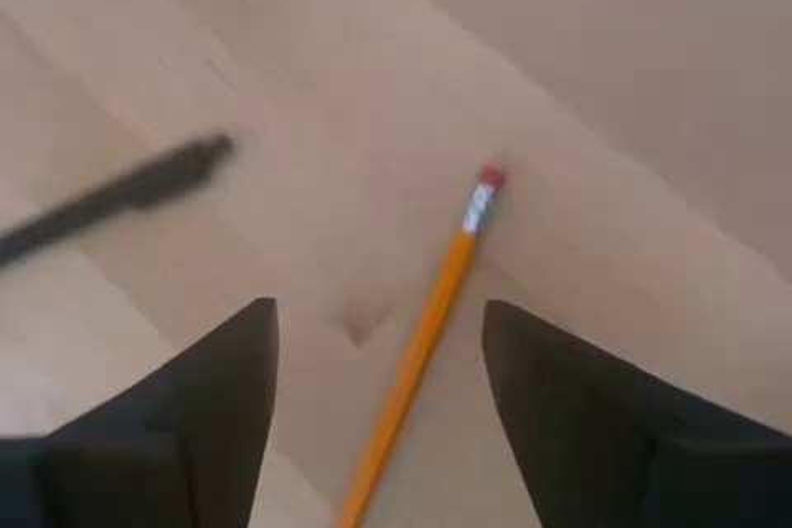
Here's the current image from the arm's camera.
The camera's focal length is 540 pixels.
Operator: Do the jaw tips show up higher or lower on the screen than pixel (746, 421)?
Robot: In the picture, the jaw tips appear higher than pixel (746, 421).
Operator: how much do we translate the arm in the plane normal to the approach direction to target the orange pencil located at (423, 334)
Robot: It needs 1.3 cm right and 2.7 cm down.
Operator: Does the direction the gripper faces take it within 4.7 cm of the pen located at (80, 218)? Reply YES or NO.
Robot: NO.
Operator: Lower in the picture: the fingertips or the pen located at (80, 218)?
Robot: The fingertips are lower in the picture.
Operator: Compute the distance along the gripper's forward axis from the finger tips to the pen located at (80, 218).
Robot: Approximately 7.9 cm.
